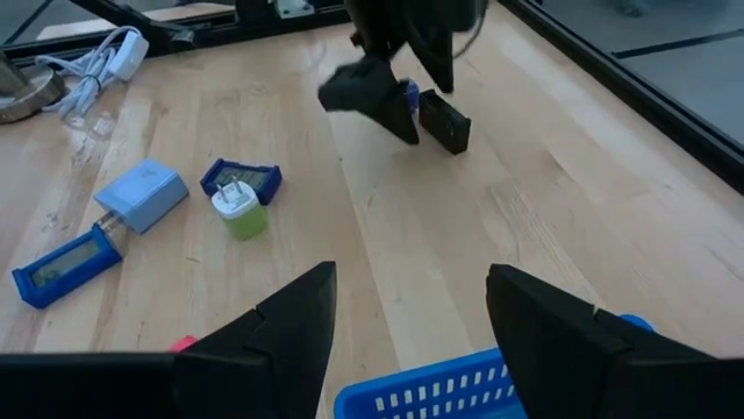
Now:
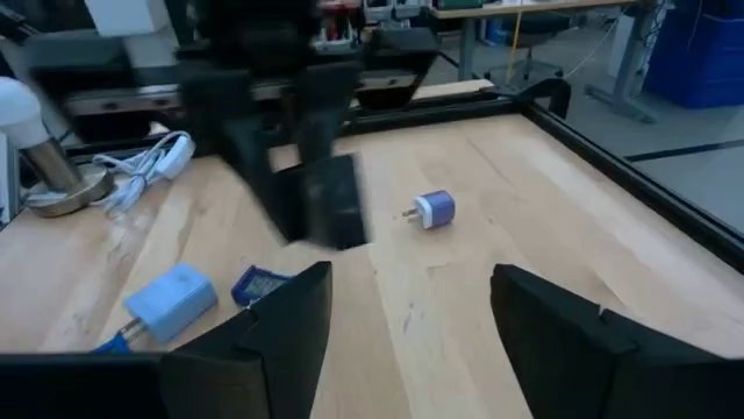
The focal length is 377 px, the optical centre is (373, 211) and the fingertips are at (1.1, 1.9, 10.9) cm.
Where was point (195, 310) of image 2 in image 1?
[168, 202]
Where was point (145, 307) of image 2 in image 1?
[118, 201]
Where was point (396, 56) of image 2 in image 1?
out of view
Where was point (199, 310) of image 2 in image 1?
[171, 202]
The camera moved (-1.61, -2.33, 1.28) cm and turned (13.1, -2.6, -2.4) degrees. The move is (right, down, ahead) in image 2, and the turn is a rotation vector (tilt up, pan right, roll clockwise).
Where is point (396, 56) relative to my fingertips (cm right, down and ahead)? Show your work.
Match in image 1: out of view, so can't triangulate
Depth by eye ~ 20.6 cm
Right of the camera = (x - centre x) * depth / focal length = (396 - 373) * 20.6 / 377 = 1.3 cm
Down from the camera = (y - centre y) * depth / focal length = (56 - 211) * 20.6 / 377 = -8.5 cm
Offset = (right, down, depth) - fingertips = (1.3, -8.5, 20.6) - (1.1, 1.9, 10.9) = (0.2, -10.4, 9.7) cm
Between the fingers? no
